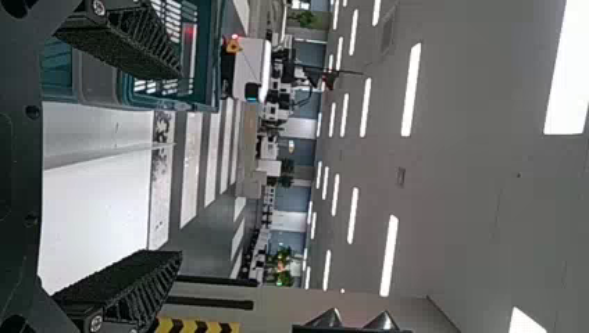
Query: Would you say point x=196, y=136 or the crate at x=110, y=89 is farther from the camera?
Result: point x=196, y=136
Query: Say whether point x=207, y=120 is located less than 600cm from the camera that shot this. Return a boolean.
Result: true
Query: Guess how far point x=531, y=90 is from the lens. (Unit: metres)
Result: about 2.084m
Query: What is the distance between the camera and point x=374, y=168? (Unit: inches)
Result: about 218.4in
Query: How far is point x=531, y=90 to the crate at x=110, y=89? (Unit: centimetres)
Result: about 261.9cm
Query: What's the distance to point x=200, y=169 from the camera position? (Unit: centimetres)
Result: about 374.0cm
